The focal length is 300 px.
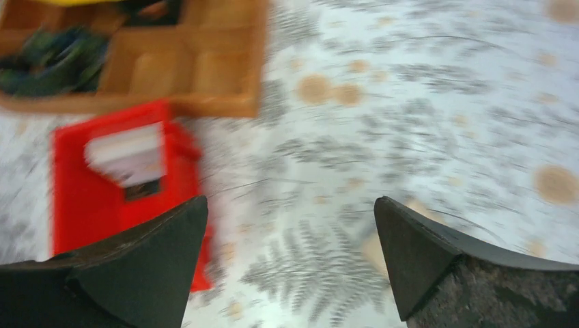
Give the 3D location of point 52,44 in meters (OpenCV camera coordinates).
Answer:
(-0.262, -0.135, 0.319)

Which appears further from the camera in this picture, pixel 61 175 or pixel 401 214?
pixel 61 175

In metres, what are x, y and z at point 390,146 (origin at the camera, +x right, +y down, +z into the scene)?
(0.106, -0.022, 0.316)

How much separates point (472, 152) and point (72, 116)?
0.48 metres

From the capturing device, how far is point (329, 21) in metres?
0.36

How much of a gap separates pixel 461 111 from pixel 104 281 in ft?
1.13

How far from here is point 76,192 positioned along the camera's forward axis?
0.936 ft

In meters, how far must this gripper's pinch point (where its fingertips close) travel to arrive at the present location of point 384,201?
0.04

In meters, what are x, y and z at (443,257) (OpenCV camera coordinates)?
(0.042, 0.025, 0.082)

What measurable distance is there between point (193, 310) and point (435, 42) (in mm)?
398

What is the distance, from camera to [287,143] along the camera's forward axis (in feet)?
1.09

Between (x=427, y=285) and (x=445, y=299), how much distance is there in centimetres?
1.0

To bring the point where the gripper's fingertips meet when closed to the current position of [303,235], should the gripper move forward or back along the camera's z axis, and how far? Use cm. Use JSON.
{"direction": "forward", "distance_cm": 15.7}

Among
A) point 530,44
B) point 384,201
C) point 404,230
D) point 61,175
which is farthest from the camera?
point 530,44

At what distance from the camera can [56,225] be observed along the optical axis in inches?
10.22

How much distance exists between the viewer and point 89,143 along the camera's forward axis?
30.1 centimetres

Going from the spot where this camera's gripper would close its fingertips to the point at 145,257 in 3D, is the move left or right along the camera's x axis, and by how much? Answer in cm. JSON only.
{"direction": "left", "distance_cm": 4.3}

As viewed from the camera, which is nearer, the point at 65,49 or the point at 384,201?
the point at 384,201

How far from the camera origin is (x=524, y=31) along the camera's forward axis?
327 millimetres

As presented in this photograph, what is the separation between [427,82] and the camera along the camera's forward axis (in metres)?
0.33

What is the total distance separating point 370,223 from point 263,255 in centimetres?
11.5

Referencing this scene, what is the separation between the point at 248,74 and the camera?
1.004 ft

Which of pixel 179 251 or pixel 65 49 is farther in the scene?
pixel 65 49

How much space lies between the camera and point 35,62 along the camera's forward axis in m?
0.31

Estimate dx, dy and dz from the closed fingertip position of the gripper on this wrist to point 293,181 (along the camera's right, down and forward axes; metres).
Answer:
(0.002, -0.003, 0.172)

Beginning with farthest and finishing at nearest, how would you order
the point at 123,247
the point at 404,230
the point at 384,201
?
the point at 384,201, the point at 404,230, the point at 123,247

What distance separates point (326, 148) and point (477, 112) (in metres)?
0.17
